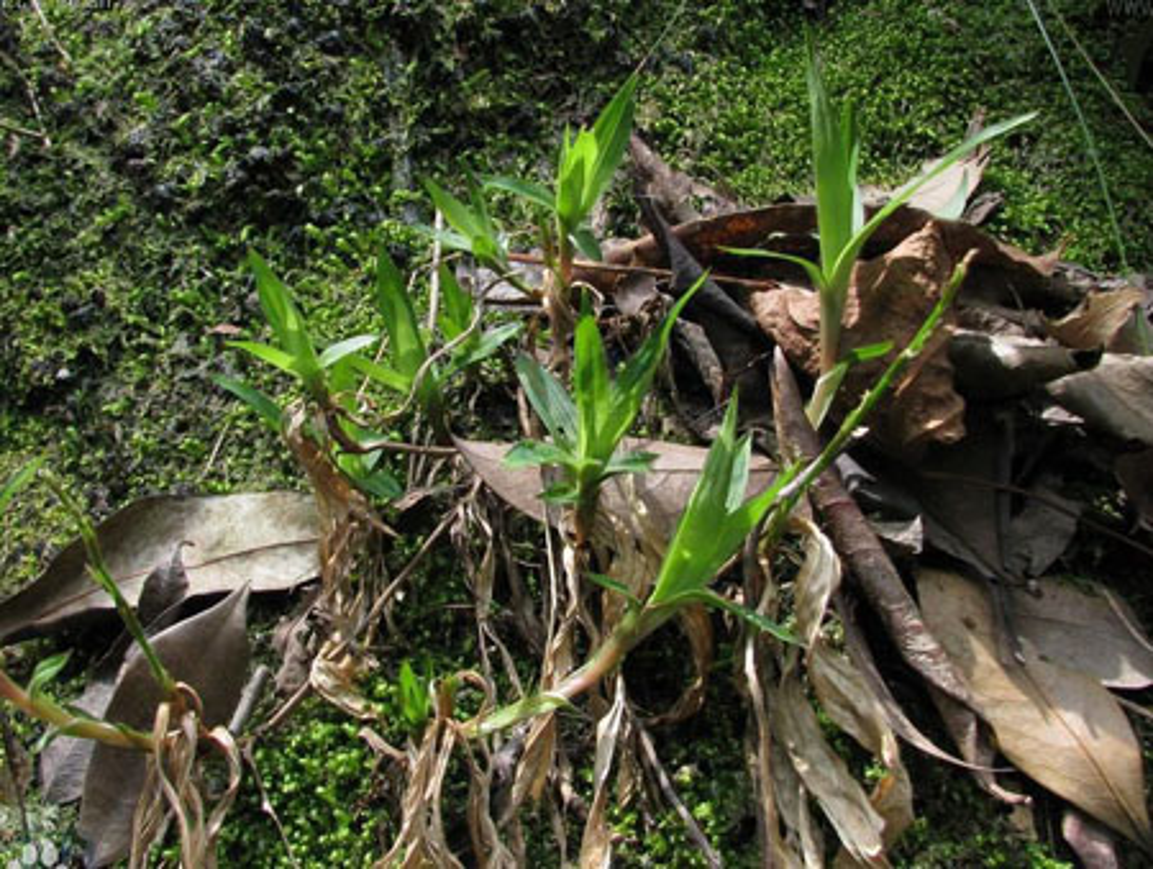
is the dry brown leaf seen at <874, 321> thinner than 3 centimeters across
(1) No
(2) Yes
(1) No

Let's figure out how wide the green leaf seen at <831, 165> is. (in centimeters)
1.0 centimeters

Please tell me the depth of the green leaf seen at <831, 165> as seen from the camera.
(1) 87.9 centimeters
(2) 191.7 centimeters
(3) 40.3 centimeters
(3) 40.3 centimeters

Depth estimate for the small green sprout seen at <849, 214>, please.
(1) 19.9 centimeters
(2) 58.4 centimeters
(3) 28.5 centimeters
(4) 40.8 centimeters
(4) 40.8 centimeters

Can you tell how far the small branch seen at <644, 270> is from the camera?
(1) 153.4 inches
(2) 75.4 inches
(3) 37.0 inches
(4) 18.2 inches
(4) 18.2 inches

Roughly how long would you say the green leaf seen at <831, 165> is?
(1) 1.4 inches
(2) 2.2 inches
(2) 2.2 inches

